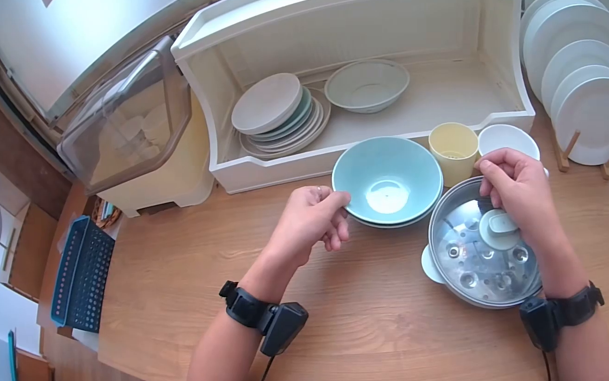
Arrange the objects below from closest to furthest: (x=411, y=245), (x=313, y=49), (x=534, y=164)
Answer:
1. (x=534, y=164)
2. (x=411, y=245)
3. (x=313, y=49)

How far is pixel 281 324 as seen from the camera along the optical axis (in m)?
0.286

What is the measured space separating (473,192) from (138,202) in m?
0.677

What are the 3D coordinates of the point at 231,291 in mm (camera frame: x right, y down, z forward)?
(-84, 109, 300)

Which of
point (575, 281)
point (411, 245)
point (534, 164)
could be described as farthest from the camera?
point (411, 245)

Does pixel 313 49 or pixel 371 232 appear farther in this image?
pixel 313 49

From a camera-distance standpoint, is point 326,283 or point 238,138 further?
point 238,138

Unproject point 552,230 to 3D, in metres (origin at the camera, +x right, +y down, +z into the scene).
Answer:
(0.241, 0.035, 0.202)

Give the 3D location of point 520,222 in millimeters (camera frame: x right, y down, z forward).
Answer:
(220, 29, 232)

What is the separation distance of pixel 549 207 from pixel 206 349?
15.79 inches

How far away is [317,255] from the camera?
42.5 centimetres

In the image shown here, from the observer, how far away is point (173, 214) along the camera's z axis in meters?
0.577

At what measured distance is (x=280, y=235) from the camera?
12.19 inches

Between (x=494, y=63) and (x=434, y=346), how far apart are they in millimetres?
531

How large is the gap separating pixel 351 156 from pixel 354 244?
5.03 inches

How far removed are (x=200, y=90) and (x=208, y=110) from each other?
42 millimetres

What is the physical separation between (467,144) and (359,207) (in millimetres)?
256

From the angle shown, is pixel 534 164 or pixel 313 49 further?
pixel 313 49

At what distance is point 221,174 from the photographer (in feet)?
1.672

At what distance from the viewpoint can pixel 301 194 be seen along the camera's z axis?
0.347 metres

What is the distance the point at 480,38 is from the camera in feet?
1.533

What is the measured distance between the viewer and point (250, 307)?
0.288 metres

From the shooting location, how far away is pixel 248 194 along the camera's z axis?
0.531 m
